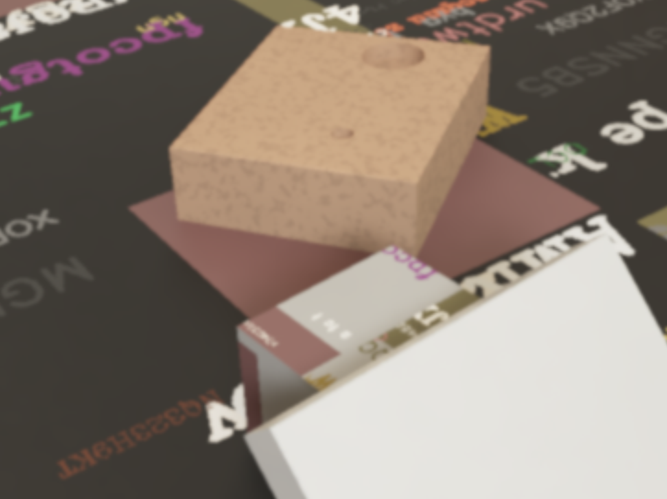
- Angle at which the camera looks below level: 35 degrees
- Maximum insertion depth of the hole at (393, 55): 0.3 inches
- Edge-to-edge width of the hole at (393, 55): 1.1 inches
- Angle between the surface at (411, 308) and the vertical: 90 degrees
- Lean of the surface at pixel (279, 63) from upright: 90 degrees
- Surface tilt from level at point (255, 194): 90 degrees
